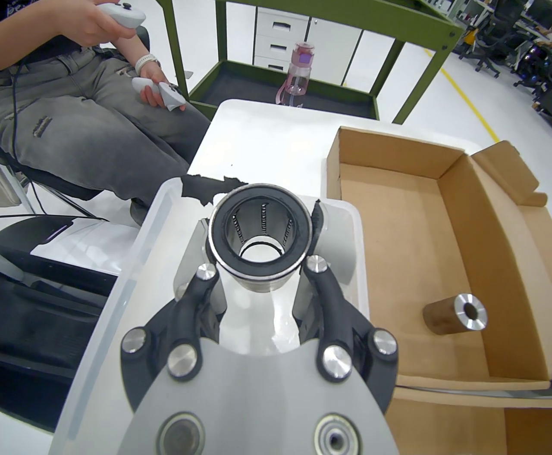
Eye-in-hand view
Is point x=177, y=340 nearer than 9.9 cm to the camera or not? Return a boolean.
true
